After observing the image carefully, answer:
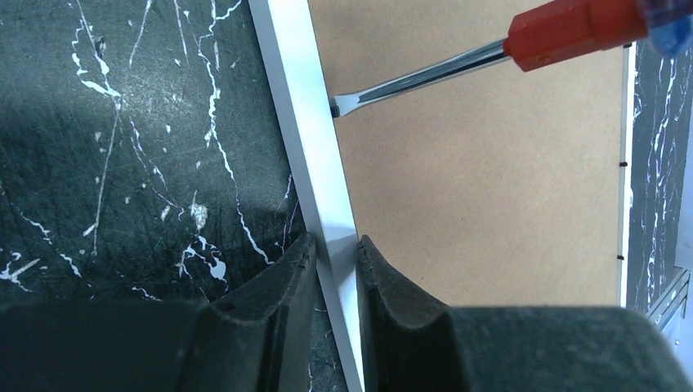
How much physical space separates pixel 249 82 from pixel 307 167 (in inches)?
1.47

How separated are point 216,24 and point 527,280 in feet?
0.825

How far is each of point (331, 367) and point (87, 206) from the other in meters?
0.124

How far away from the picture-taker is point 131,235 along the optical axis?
113mm

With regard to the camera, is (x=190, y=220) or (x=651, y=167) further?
(x=651, y=167)

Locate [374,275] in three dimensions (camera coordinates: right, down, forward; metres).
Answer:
(0.009, 0.021, 0.097)

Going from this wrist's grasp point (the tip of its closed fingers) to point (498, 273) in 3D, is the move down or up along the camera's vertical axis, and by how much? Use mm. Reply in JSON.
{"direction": "down", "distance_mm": 30}

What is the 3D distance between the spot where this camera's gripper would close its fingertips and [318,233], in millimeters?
9

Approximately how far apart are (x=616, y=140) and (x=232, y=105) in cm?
34.2

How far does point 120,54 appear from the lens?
0.343 feet

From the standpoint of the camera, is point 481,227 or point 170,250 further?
point 481,227

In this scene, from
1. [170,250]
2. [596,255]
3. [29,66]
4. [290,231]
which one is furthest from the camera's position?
[596,255]

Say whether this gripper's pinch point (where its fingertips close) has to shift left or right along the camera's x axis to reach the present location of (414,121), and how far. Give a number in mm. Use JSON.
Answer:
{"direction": "right", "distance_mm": 37}

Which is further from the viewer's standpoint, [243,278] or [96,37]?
[243,278]

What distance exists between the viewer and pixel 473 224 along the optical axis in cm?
20.3

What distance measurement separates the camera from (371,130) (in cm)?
15.2

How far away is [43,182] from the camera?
98 millimetres

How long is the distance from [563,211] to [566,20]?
23.0 cm

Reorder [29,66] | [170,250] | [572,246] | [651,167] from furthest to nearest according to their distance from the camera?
[651,167]
[572,246]
[170,250]
[29,66]

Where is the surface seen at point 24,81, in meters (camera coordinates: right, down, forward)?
(-0.084, -0.032, 0.093)

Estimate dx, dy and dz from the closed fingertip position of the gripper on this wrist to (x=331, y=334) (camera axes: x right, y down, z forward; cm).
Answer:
(-0.2, 4.6, 1.7)

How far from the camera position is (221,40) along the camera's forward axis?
0.121m

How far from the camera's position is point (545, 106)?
0.232m

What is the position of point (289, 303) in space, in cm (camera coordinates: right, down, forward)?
(-1.1, 2.3, 7.7)

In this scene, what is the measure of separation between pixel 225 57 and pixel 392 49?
0.228 feet

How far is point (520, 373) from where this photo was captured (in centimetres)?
3.0

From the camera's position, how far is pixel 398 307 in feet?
0.242
